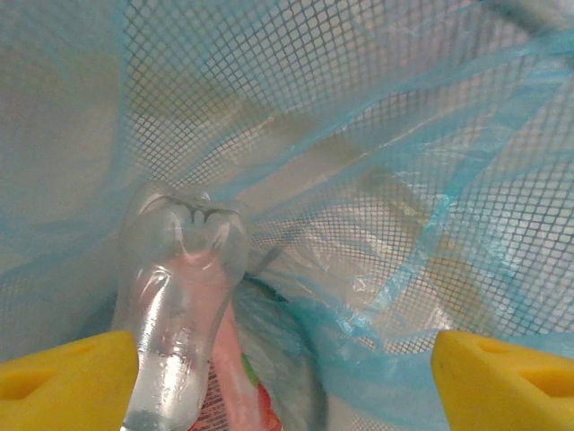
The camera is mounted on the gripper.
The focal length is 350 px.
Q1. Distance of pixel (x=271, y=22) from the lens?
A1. 114 mm

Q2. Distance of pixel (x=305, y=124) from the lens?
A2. 148 mm

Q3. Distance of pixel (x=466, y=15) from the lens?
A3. 105 mm

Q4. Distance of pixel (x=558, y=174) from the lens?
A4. 118 mm

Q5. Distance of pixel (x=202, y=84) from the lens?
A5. 128 mm

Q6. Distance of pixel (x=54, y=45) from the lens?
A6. 93 mm

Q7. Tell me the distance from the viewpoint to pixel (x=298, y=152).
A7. 157 mm

